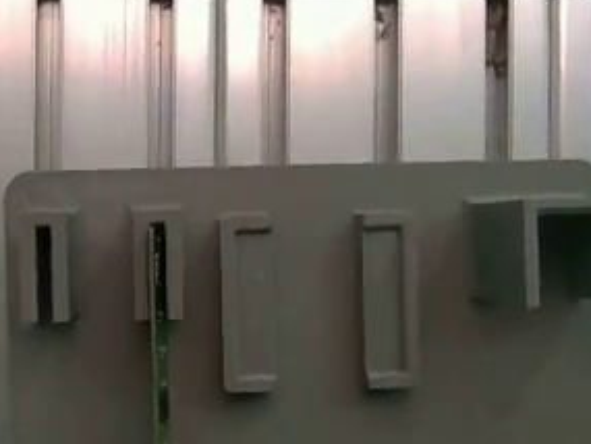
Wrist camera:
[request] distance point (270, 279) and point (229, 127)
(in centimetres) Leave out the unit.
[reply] 5.6
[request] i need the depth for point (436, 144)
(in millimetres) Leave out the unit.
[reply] 300
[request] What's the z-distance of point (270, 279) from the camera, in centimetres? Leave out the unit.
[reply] 27.4
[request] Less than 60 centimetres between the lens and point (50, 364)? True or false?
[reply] true
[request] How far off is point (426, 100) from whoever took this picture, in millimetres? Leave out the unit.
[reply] 300
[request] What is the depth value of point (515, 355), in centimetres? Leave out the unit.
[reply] 29.7
